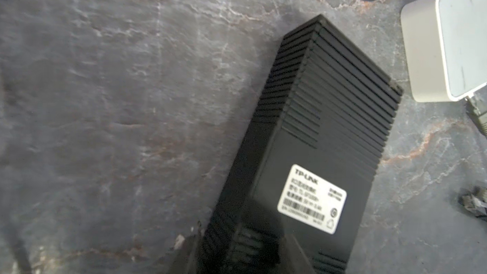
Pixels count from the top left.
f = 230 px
### Does the left half of the photo contain more or less of the loose black plug located at x=481, y=203 than the right half?
a: less
b: more
a

### To spot the loose black plug located at x=481, y=203 near the end of an edge-to-edge sweep of the photo, should the sweep begin at the left or right edge?
a: right
b: left
b

### Placing a thin print of this photo face down on a lightbox and looking down through the paper, which side would the white box located at x=460, y=37 appear on: left or right?
a: left
b: right
a

